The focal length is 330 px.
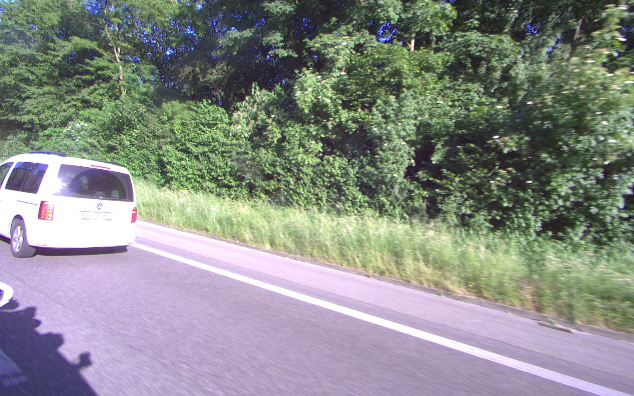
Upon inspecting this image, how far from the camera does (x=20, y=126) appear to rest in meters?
35.4

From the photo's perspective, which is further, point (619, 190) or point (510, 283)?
point (619, 190)

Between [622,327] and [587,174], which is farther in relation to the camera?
[587,174]

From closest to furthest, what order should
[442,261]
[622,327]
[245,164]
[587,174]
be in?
1. [622,327]
2. [442,261]
3. [587,174]
4. [245,164]

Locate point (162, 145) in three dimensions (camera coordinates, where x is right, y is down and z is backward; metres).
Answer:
(-9.44, -3.57, -19.71)

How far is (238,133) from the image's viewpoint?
1559 cm

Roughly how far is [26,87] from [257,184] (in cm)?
2641

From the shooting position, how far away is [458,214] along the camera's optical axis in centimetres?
1135

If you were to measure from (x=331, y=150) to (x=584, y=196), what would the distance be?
8684 mm

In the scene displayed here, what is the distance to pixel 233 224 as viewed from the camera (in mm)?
10940

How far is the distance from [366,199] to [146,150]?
1527 cm

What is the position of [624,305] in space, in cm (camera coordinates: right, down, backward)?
(542, 169, -577)

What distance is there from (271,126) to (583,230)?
11.7 m

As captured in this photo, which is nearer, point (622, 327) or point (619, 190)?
point (622, 327)

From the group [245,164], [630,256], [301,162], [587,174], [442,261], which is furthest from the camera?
[245,164]

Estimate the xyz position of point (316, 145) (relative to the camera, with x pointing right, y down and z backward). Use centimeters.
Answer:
(-7, -281, -1550)

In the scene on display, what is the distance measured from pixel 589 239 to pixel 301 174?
9.68 m

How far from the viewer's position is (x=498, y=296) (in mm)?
6608

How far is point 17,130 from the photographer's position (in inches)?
1405

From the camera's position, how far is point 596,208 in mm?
8747

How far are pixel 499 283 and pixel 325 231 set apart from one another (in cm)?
508

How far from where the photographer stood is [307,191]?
44.8ft

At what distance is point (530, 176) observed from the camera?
944cm
